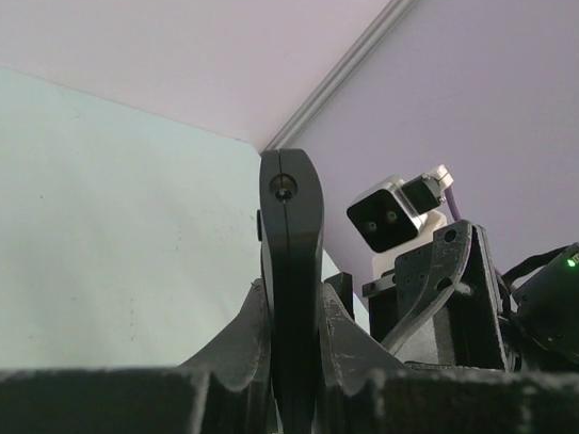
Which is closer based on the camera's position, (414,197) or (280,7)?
(414,197)

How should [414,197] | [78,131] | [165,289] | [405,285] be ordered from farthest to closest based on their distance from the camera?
[78,131], [165,289], [414,197], [405,285]

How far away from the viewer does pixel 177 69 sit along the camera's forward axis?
70.6cm

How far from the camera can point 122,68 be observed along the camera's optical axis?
652mm

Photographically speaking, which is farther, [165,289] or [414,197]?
[165,289]

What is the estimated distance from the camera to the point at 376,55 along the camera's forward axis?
0.87 m

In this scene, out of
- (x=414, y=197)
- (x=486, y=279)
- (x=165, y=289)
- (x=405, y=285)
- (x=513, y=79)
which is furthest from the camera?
(x=513, y=79)

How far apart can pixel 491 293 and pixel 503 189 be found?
1.936 ft

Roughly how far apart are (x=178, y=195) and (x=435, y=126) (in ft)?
1.62

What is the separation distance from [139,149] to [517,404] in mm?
665

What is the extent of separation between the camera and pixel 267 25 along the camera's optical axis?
2.395 ft

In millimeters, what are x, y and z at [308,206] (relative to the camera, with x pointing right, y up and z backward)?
(4, 2, -85)

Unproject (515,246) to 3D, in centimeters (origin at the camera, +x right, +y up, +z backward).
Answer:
(38.8, -5.1, -69.6)

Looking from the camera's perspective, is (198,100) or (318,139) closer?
(198,100)

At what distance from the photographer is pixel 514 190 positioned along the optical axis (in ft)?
2.30

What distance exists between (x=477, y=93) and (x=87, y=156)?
2.141 ft

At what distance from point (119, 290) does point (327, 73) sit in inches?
26.37

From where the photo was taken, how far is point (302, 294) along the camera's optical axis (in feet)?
0.28

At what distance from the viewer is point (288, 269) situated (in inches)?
3.28

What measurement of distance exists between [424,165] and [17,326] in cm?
68.9

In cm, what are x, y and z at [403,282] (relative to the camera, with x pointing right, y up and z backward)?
(6.9, -3.9, -24.8)

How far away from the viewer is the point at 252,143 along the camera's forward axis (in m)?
0.97

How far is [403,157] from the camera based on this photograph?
823 mm
